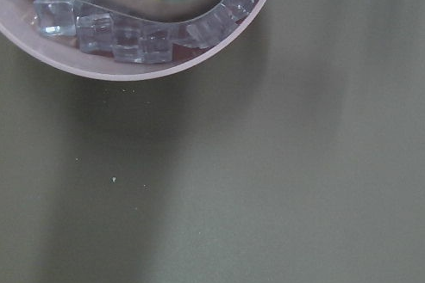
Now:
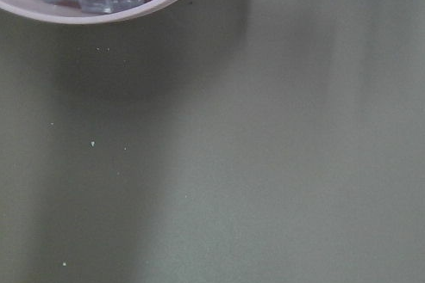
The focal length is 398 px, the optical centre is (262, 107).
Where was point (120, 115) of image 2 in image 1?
[141, 153]
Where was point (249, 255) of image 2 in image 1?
out of view
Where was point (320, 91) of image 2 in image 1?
[329, 136]
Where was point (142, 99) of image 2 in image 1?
[163, 138]
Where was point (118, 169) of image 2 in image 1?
[137, 203]
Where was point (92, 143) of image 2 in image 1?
[113, 178]
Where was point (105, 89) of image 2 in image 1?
[129, 127]
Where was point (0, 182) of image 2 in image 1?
[25, 213]
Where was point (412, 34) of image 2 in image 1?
[417, 86]
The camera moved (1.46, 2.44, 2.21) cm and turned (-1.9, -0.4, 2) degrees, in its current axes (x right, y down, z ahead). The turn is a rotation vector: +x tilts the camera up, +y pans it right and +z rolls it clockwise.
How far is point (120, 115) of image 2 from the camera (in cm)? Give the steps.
Match in image 1: (141, 153)
Lens distortion: small
Corrected for the turn = (141, 153) rotated by (1.9, 0.4, -2) degrees = (146, 144)
Parallax in y = 144 − 115 = 29 px
Pixels from centre = 144 − 107 = 37 px
Depth = (focal length × move down − pixels from centre × move ahead) ÷ parallax = (398 × 2.44 − 37 × 2.21) ÷ 29 = (971.12 − 81.77) ÷ 29 = 889.35 ÷ 29 = 30.7 cm
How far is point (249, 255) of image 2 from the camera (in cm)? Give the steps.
Match in image 1: out of view, so can't triangulate
Depth ≈ 32.5 cm
